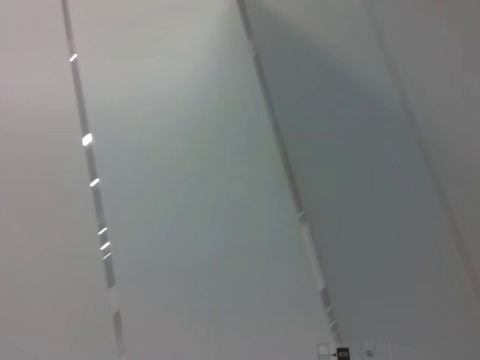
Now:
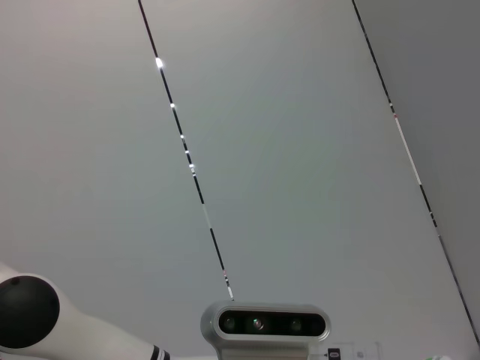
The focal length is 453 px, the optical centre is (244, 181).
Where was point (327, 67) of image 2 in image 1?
[245, 171]
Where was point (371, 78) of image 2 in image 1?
[283, 186]
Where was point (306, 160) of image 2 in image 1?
[217, 252]
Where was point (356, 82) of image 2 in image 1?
[270, 187]
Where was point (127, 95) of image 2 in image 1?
[48, 166]
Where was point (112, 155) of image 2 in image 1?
[19, 223]
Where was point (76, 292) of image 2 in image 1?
out of view
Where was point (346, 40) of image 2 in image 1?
[264, 151]
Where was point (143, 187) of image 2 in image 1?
[46, 260]
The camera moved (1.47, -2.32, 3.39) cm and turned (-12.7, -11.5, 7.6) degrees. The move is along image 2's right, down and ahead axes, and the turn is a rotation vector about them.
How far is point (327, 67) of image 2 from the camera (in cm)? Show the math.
Same point in image 1: (245, 171)
Lens distortion: small
Corrected for the turn = (245, 171) rotated by (12.7, 11.5, -7.6) degrees = (330, 61)
Disparity in y = 61 - 67 = -6 px, too small to triangulate
Estimated depth ≈ 86.5 cm
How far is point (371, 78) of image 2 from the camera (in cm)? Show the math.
Same point in image 1: (283, 186)
Lens distortion: small
Corrected for the turn = (283, 186) rotated by (12.7, 11.5, -7.6) degrees = (373, 70)
Disparity in y = 70 - 78 = -8 px, too small to triangulate
Estimated depth ≈ 87.0 cm
